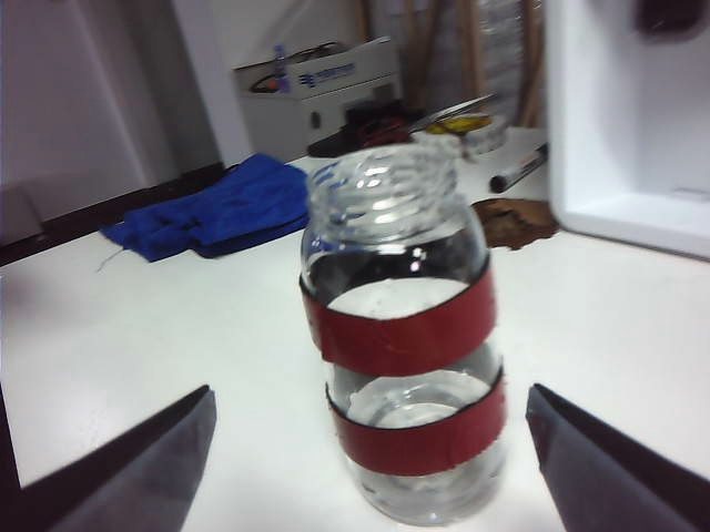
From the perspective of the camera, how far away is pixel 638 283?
1.006ft

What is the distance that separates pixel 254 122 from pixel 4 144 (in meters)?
2.34

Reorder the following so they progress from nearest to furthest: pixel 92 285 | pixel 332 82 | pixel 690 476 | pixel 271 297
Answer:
pixel 690 476 → pixel 271 297 → pixel 92 285 → pixel 332 82

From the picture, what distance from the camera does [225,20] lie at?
196.8 cm

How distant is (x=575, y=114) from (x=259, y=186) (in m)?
0.32

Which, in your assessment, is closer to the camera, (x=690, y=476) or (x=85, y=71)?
(x=690, y=476)

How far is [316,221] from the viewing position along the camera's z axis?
152mm

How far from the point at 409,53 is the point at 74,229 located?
98.43 inches

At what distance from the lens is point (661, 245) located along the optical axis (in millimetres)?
328

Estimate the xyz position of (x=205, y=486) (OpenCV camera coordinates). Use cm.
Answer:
(-6.9, 9.8, 22.5)

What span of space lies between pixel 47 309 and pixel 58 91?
3.73 m

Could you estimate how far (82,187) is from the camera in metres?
3.73

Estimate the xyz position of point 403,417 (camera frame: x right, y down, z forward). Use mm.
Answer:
(13, 48, 158)

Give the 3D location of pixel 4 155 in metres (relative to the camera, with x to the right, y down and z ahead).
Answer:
(-2.377, -0.729, 3.372)

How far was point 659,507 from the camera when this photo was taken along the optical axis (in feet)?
0.23

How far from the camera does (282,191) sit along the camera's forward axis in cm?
51.2

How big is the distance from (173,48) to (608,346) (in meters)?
4.21

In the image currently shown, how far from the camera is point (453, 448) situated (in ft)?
0.54

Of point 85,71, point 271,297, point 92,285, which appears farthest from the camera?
point 85,71

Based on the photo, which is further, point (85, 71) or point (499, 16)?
point (85, 71)

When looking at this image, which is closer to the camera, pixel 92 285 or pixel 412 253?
pixel 412 253

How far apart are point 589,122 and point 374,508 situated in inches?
11.21

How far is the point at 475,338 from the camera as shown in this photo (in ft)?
0.51
